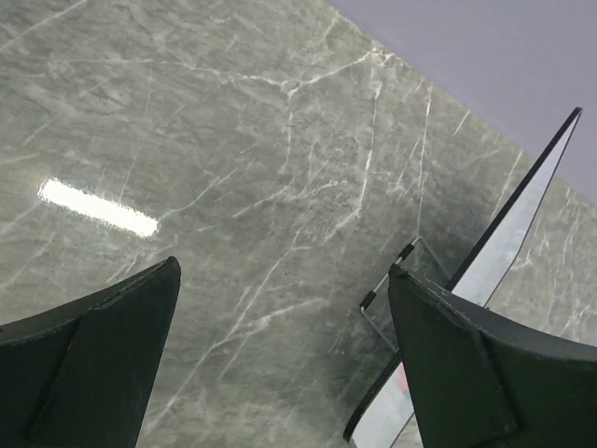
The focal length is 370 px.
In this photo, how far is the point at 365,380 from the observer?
1.632ft

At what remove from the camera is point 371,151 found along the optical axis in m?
0.531

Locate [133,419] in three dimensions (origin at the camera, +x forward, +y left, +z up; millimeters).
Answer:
(111, 50, -59)

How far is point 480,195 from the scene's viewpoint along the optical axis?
2.054 feet

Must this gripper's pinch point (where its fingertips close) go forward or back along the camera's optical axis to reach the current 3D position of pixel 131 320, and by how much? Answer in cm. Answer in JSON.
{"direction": "back", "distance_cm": 4.1}

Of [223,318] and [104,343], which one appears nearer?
[104,343]

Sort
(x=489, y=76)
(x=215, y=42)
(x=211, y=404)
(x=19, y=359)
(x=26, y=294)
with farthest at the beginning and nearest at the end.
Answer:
(x=489, y=76) → (x=215, y=42) → (x=211, y=404) → (x=26, y=294) → (x=19, y=359)

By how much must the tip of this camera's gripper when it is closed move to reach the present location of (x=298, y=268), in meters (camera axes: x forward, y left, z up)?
(0.317, -0.007, -0.036)

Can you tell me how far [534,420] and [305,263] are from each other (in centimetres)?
41.1

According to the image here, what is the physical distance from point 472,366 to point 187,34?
0.465 metres

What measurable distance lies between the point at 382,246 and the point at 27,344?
0.492m

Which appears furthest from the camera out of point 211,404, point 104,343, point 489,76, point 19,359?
point 489,76

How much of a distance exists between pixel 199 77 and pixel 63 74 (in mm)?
138

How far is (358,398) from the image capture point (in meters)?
0.491

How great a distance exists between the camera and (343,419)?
1.569 feet

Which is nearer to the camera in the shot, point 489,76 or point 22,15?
point 22,15

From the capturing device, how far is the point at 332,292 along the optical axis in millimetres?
485

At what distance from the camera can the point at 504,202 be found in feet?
2.139

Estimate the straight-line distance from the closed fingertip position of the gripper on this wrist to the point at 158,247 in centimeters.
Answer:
28.7

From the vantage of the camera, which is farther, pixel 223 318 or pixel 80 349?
pixel 223 318

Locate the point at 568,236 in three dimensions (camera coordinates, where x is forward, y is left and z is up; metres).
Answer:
(0.732, -0.550, -0.021)

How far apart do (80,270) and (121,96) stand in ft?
0.618

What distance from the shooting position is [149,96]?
40.4 centimetres

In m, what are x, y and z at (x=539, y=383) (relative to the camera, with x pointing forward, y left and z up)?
(0.059, -0.040, -0.026)

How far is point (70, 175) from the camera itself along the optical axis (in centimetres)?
36.5

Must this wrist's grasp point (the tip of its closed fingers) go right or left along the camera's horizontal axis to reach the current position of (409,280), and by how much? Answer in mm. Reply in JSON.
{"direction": "right", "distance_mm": 45}

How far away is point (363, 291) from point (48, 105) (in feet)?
1.397
